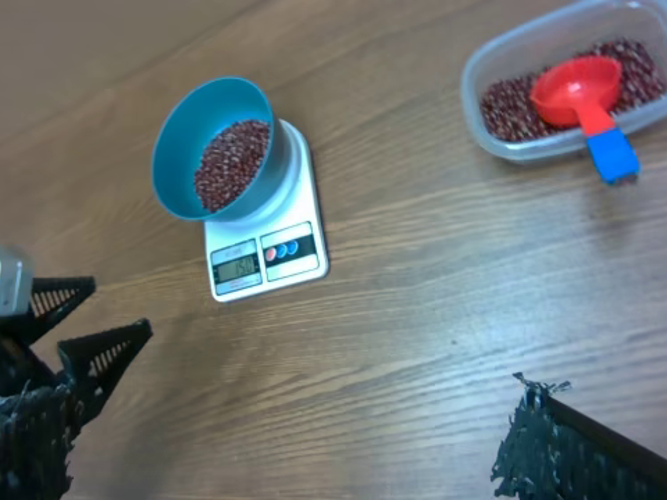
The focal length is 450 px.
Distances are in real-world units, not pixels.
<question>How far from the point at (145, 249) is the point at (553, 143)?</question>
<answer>~520 mm.</answer>
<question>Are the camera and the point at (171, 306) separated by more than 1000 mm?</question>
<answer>No.</answer>
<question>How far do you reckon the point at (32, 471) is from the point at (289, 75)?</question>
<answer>~583 mm.</answer>
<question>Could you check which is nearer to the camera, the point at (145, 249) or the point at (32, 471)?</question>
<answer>The point at (32, 471).</answer>
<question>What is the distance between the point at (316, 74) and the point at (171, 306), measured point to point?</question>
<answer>~355 mm.</answer>
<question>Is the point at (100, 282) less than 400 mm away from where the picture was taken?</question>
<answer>No.</answer>
